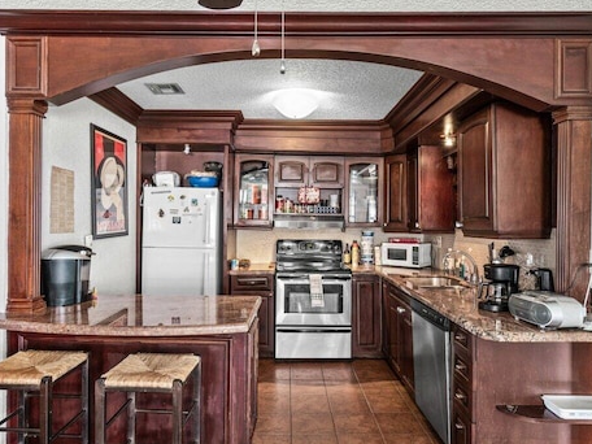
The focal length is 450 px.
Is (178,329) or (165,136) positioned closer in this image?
(178,329)

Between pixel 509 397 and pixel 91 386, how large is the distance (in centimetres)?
216

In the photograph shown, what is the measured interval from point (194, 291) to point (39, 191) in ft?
6.55

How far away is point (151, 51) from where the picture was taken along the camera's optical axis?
234 cm

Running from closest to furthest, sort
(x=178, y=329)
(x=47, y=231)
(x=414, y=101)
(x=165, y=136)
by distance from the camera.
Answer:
(x=178, y=329)
(x=47, y=231)
(x=414, y=101)
(x=165, y=136)

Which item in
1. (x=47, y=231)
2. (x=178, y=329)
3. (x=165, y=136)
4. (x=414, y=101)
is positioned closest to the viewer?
(x=178, y=329)

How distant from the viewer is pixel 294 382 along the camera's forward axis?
3.94 m

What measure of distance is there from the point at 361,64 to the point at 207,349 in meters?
2.04

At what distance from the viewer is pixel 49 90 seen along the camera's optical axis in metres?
2.37

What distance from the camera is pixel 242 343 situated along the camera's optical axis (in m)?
2.40

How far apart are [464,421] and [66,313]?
7.29 feet

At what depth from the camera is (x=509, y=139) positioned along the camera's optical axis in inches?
107

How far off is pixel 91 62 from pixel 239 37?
793 millimetres

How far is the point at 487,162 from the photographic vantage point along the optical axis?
2840 millimetres

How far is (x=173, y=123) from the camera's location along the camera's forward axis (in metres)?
4.39

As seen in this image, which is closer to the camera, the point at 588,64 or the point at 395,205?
the point at 588,64

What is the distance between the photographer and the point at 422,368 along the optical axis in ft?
10.3

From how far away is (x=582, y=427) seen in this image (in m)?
2.29

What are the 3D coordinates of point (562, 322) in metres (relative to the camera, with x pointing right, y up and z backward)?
(1.24, -0.47, -2.13)

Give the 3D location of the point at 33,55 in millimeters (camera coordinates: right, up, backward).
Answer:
(-1392, 882, -2352)

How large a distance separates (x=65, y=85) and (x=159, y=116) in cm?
201

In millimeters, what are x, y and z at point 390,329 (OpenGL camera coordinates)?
(885, -1012, -4266)
